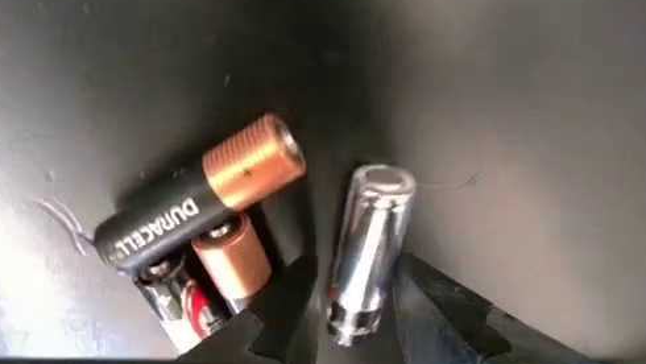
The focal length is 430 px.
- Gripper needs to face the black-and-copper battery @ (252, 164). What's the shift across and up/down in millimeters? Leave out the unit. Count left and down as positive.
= 22, -33
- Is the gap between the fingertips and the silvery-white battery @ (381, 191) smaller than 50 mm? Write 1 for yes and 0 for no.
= 1
